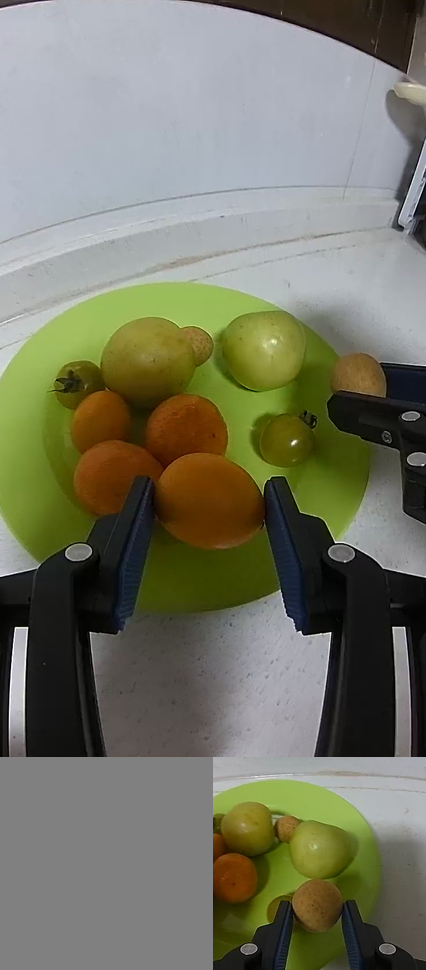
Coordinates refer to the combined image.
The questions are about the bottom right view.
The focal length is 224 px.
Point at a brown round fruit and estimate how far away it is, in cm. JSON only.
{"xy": [316, 905], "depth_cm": 10.8}
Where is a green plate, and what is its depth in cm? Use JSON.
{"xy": [365, 847], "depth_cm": 19.4}
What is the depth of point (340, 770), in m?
0.291
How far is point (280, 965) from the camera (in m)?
0.079
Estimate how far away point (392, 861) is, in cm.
20.8
